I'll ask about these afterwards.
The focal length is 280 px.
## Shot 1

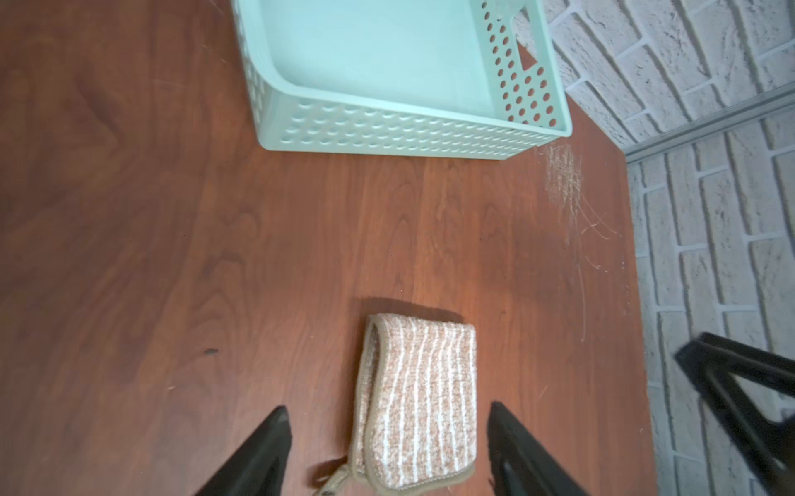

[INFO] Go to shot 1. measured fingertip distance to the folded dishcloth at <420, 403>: 155 millimeters.
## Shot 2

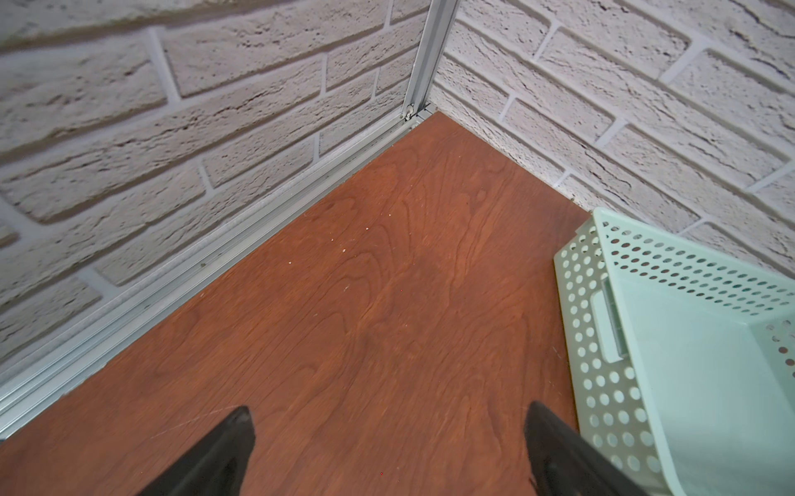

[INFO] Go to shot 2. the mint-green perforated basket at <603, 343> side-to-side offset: 194 millimeters to the right.
